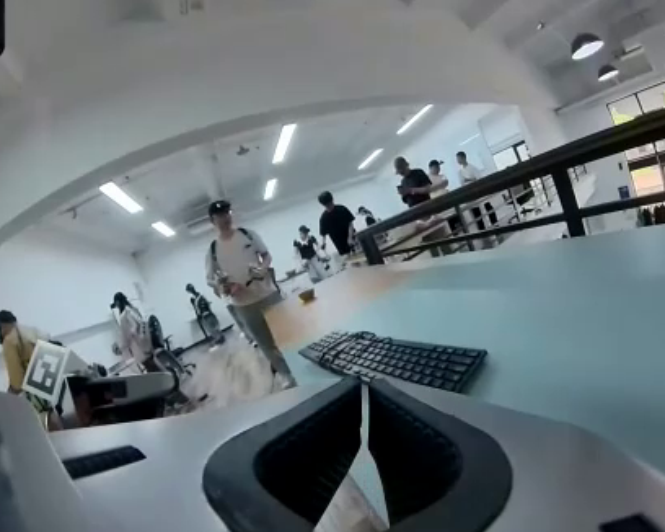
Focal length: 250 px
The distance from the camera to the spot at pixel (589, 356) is 19.7 centimetres.
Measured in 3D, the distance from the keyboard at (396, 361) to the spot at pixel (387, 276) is 79.2 centimetres.
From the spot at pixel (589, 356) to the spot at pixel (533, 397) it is 9.7 centimetres.
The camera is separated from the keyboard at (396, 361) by 39.2 centimetres.
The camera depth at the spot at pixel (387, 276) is 116.1 centimetres.
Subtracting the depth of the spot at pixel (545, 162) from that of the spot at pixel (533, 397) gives -38.0 centimetres.
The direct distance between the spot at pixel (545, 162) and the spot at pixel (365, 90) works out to 194.5 centimetres.
